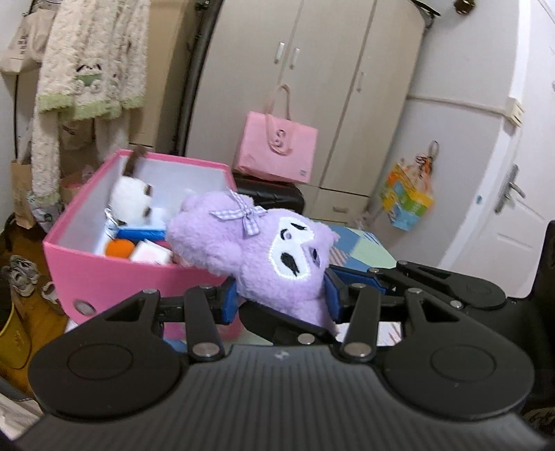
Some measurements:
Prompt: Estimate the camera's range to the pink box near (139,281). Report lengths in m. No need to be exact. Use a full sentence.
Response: From the viewpoint of this photo, the pink box near (139,281) is 0.19 m away.

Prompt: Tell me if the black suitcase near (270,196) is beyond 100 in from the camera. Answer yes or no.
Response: No

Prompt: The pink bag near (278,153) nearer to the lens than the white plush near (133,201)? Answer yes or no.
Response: No

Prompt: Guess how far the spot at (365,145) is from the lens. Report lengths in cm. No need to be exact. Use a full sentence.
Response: The spot at (365,145) is at a depth of 128 cm.

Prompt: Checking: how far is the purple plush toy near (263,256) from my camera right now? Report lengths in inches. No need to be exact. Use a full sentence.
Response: The purple plush toy near (263,256) has a depth from the camera of 5 in.

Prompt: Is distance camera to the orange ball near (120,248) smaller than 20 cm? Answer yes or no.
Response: No

